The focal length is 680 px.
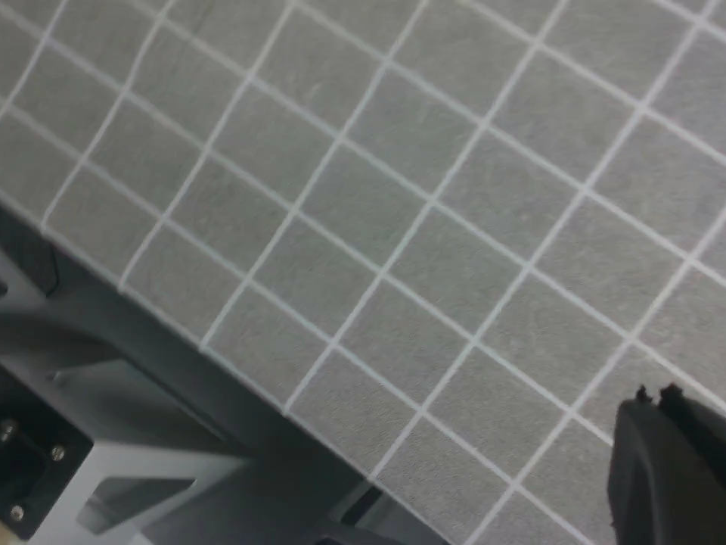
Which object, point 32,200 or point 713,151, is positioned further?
point 32,200

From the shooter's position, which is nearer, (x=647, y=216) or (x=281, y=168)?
(x=647, y=216)

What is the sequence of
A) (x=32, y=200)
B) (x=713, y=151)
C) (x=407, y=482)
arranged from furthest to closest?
1. (x=32, y=200)
2. (x=407, y=482)
3. (x=713, y=151)

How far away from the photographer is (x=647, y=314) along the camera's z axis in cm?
26.9

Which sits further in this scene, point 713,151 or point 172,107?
point 172,107

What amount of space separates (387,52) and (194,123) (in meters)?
0.092

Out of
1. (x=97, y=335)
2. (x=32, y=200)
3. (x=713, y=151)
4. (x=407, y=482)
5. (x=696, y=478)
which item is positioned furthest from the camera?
(x=97, y=335)

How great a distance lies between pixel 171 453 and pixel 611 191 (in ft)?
0.983

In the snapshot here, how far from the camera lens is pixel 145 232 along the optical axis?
12.57 inches

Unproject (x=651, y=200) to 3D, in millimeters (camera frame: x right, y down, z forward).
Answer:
(114, -29, 269)

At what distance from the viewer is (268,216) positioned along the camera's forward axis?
1.003 ft

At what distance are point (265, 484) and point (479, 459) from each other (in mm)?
295

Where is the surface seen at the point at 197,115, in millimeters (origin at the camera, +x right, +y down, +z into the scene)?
(-74, -70, 312)

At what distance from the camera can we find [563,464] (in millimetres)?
278

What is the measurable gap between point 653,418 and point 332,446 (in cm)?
21.8

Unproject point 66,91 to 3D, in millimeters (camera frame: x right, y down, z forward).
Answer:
(-137, -84, 328)

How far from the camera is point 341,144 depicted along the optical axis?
11.73 inches

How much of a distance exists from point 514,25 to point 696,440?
0.226 metres

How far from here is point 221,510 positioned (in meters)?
0.502

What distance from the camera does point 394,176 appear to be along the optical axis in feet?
0.961

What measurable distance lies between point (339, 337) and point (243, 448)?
28.0cm

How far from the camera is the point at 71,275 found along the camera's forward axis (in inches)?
22.56

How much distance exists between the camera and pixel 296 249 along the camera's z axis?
303mm
